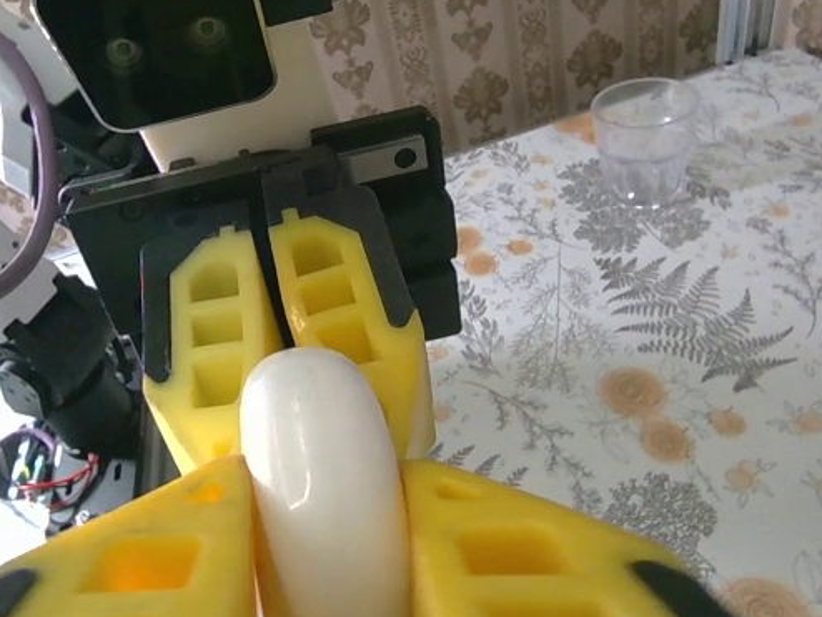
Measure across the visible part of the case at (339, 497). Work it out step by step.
Physical size ~ 1.8 cm
Edge pixels: (259, 505), (403, 491)
Apparent size = sqrt((403 - 259)**2 + (505 - 491)**2) = 145 px
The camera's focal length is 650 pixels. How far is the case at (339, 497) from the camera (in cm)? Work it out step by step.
Depth = focal length * physical size / apparent size = 650 * 1.8 / 145 = 8.1 cm
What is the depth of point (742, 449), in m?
0.387
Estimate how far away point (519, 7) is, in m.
0.727
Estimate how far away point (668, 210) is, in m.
0.565
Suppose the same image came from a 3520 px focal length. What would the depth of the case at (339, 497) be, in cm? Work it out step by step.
Depth = focal length * physical size / apparent size = 3520 * 1.8 / 145 = 43.7 cm
